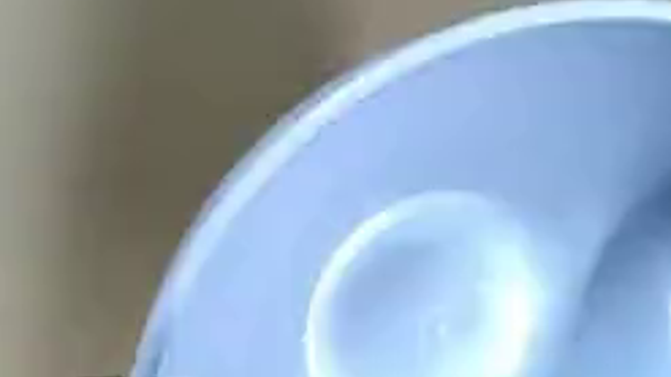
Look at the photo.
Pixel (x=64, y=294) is 0.0 in above the table.
